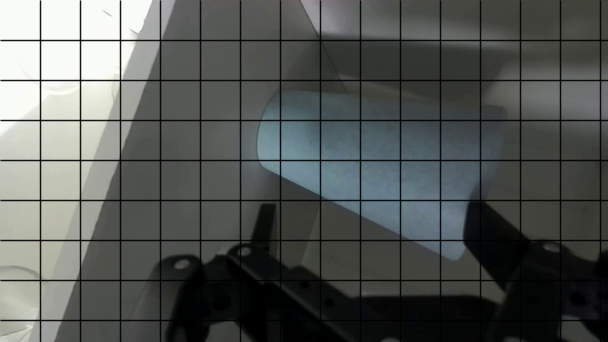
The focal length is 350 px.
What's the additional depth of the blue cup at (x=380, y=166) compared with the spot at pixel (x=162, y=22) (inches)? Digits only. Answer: 2
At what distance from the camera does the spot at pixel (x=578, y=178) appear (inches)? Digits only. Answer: 13
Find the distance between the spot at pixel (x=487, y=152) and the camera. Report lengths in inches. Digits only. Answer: 6
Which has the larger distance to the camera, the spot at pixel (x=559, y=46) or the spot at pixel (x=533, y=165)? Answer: spot at pixel (x=533, y=165)
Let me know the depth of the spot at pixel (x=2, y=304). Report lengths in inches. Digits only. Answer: 13
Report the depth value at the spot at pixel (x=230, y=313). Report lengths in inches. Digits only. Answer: 5
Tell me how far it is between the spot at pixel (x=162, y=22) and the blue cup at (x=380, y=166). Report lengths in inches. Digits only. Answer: 5
